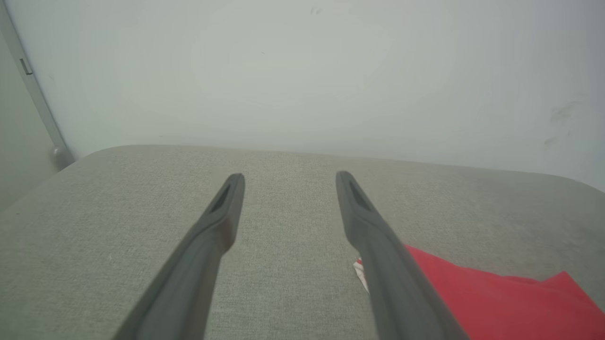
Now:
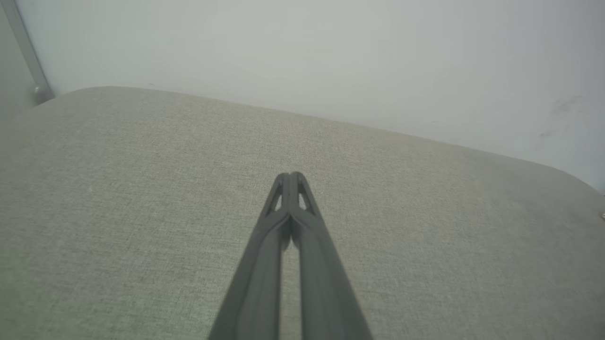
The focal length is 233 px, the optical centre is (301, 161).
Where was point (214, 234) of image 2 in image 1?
[222, 293]
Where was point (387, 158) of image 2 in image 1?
[385, 192]
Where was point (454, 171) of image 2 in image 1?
[453, 198]
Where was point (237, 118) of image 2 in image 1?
[240, 167]
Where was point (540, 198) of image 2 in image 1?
[545, 216]
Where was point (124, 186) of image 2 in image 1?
[140, 251]
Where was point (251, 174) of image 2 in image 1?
[255, 225]
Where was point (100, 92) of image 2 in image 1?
[114, 154]
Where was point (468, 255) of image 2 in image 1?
[471, 289]
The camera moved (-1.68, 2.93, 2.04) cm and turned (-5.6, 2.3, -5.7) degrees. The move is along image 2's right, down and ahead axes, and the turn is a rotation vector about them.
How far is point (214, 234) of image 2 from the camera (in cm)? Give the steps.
Match in image 1: (222, 293)
Lens distortion: small
Without the rotation = (222, 293) rotated by (5.6, -2.3, 5.7) degrees = (204, 258)
Shift in y = 258 - 234 = 24 px
Pixels from centre = 258 - 161 = 97 px
Depth = (focal length * move down - pixels from centre * move ahead) / shift = (233 * 2.93 - 97 * 2.04) / 24 = (682.69 - 197.88) / 24 = 484.81 / 24 = 20.2 cm
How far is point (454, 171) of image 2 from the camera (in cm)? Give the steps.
Match in image 1: (453, 198)
Lens distortion: small
Without the rotation = (453, 198) rotated by (5.6, -2.3, 5.7) degrees = (435, 188)
Shift in x = 435 - 454 = -19 px
Pixels from centre = 435 - 301 = 134 px
Depth = (focal length * move right - pixels from centre * move ahead) / shift = (233 * (-1.68) - 134 * 2.04) / (-19) = (-391.44 - 273.36) / (-19) = -664.8 / (-19) = 35.0 cm
